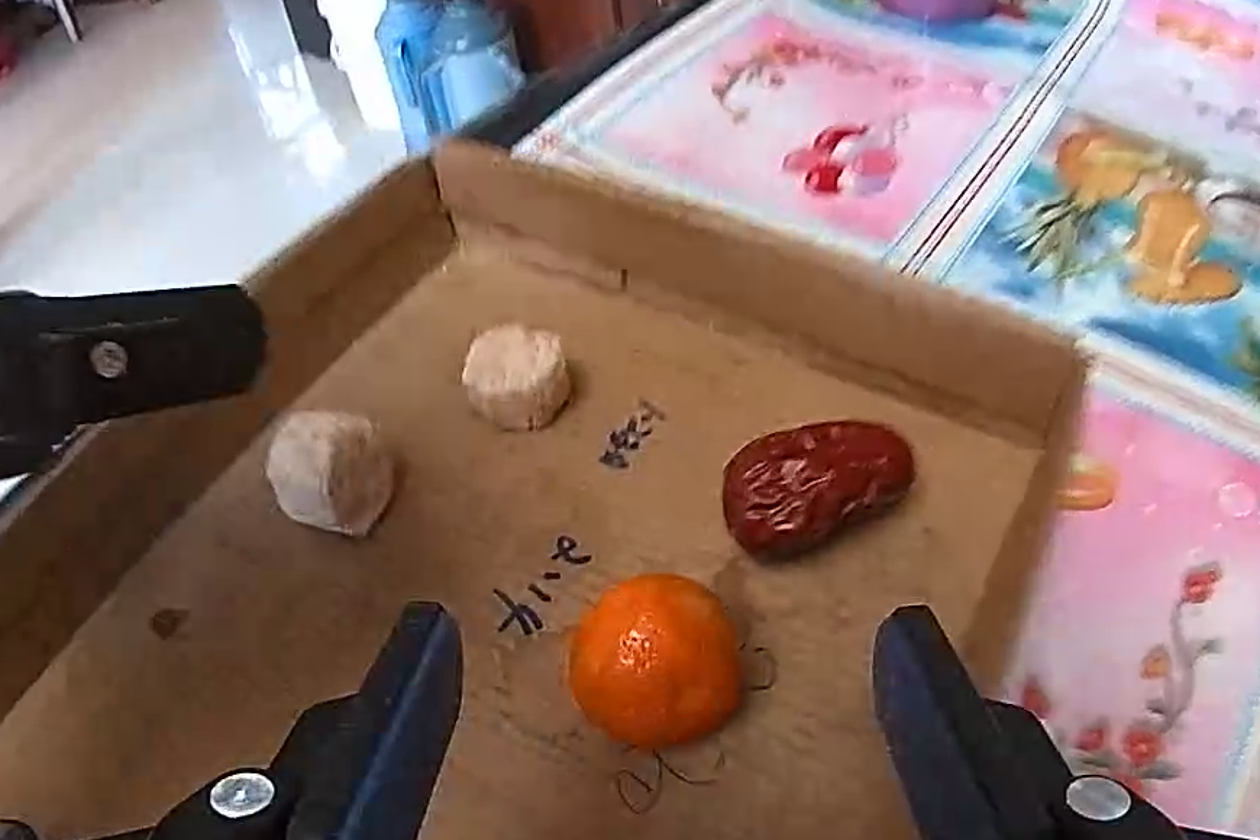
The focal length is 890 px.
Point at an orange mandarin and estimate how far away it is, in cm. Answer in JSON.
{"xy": [656, 658], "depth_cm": 15.0}
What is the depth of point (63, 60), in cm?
261.3
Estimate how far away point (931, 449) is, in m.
0.211
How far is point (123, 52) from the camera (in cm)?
250.0
